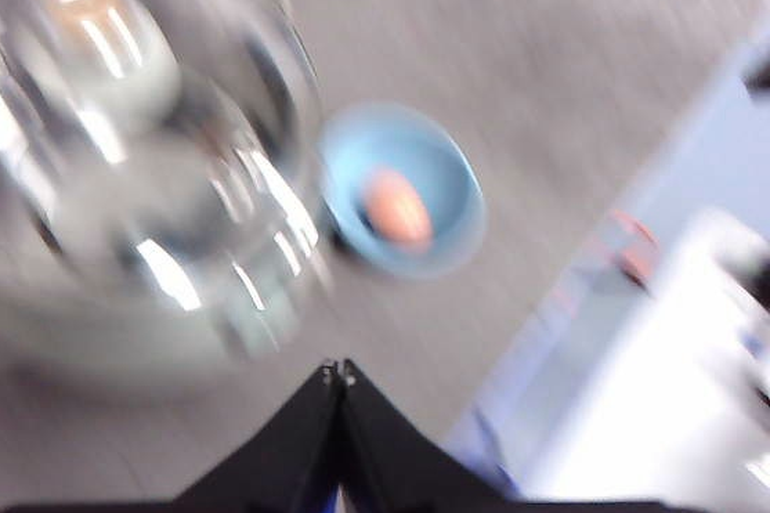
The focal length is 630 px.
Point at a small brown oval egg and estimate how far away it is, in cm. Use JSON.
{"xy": [397, 212], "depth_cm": 48.7}
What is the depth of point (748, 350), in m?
0.541
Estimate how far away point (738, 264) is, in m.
0.567
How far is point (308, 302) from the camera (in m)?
0.464
